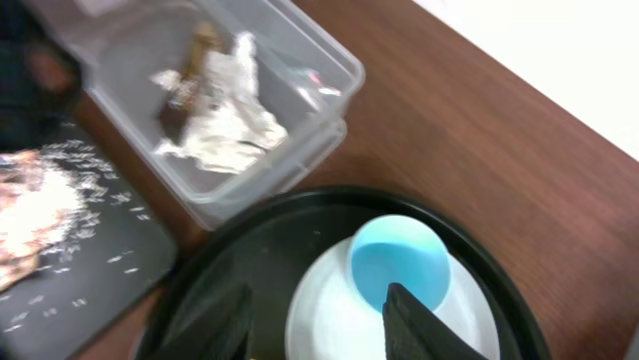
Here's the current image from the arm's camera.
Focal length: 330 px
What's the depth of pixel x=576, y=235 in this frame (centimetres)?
36.0 centimetres, roughly.
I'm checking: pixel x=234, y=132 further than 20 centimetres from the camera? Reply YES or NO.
YES
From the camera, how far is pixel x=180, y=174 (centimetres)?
33.9 centimetres.
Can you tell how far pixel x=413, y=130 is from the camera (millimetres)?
Maybe 395 millimetres.
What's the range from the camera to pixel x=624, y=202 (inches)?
I'd estimate 15.1 inches.
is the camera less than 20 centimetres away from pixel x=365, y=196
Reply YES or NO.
NO
